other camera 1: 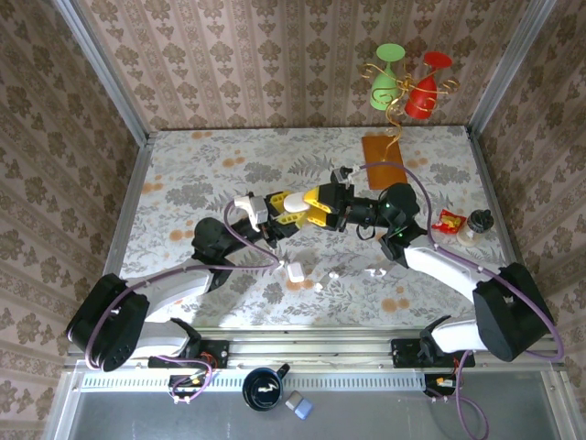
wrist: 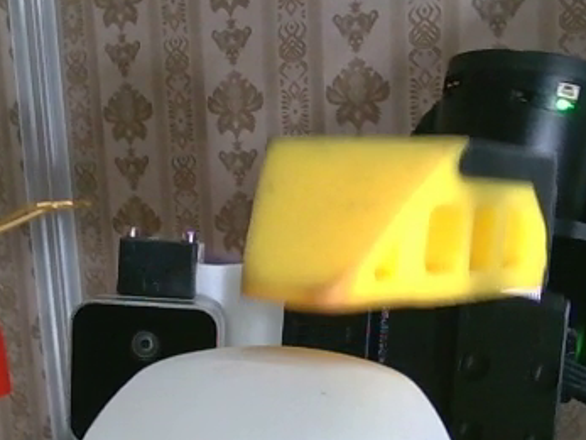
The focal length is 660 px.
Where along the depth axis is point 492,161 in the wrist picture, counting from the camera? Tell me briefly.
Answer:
About 10.7 cm from the camera.
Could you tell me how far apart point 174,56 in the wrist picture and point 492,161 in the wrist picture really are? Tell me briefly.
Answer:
Roughly 71.9 cm in a straight line.
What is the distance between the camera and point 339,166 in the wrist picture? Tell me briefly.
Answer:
10.1 cm, roughly.
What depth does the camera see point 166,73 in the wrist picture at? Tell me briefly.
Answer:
Estimated at 78.7 cm.
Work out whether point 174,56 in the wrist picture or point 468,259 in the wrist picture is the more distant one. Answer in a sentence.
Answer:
The farther one is point 174,56 in the wrist picture.
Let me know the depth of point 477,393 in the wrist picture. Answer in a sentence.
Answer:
The depth is 15.2 cm.
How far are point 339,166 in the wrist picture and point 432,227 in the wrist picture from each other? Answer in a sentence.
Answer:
My estimate is 1.7 cm.
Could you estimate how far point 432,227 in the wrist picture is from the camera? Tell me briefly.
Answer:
About 9.8 cm from the camera.
